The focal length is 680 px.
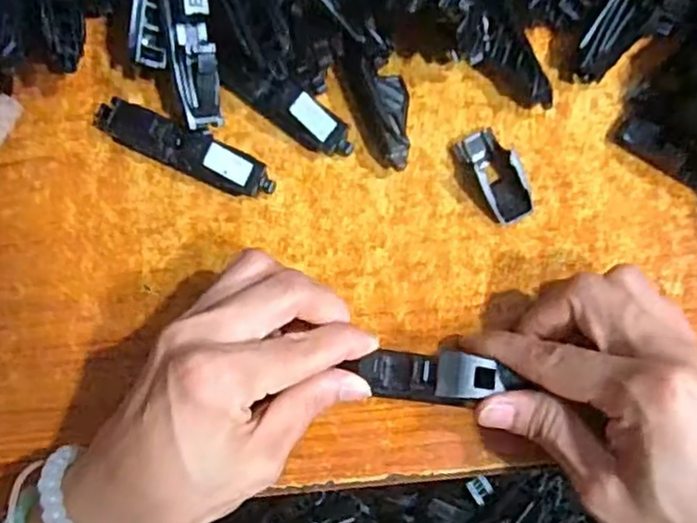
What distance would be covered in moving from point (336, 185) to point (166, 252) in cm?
8.1

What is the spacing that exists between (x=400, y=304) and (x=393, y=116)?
0.079 m

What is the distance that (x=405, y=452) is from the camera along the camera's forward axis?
0.911 ft

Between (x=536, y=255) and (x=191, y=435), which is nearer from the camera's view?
(x=191, y=435)

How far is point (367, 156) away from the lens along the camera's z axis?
11.98 inches

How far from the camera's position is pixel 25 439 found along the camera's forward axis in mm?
286

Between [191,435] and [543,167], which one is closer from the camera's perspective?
[191,435]

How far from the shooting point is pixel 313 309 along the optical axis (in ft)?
0.834

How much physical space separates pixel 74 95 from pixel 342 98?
124mm

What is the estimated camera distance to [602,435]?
240mm

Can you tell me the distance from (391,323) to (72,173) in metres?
0.159

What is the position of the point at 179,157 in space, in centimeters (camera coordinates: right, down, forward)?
(-7.5, -4.5, 30.2)

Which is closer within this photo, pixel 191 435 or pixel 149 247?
pixel 191 435

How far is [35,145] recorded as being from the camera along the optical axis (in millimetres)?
313

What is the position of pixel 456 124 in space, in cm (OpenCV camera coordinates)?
(4.7, -6.0, 30.7)

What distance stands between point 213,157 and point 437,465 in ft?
0.520

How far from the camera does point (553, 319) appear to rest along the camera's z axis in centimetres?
26.4

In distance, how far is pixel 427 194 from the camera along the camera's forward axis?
30.1cm

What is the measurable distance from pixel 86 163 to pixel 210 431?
15.4cm

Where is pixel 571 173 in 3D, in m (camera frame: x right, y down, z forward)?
(0.095, -0.037, 0.300)

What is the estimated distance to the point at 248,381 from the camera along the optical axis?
0.225m
